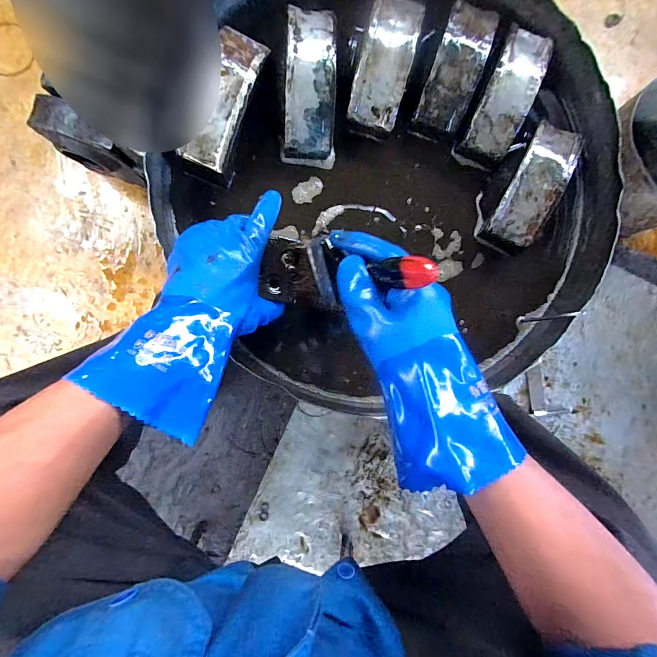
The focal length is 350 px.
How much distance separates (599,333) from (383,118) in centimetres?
77.3

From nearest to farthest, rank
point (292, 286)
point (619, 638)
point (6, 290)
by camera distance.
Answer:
point (619, 638), point (292, 286), point (6, 290)

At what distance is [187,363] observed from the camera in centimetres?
30.2

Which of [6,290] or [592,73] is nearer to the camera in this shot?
[592,73]

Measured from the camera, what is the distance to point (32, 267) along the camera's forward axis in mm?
791

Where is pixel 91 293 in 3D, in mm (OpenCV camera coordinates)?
(-549, -81, 807)

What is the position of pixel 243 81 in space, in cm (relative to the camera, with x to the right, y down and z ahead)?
(-9.8, -28.3, 40.0)

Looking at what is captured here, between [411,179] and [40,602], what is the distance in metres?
0.579

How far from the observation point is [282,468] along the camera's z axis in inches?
31.40

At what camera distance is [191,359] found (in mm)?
304

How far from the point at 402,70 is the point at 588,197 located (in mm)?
300

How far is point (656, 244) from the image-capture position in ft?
2.916

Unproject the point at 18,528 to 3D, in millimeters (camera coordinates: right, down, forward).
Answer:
(-220, 142, 247)

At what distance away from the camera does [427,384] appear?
10.54 inches

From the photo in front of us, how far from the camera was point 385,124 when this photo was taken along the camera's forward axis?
1.449ft

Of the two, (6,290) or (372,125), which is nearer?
(372,125)

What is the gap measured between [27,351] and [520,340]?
1.002 meters

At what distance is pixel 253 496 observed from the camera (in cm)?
79.7

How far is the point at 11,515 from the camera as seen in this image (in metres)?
0.240

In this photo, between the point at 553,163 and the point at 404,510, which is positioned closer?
the point at 553,163

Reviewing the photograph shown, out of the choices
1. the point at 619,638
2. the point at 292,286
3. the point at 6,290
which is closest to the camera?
the point at 619,638

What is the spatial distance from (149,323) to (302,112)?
0.305 meters

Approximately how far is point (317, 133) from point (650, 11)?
105.9cm
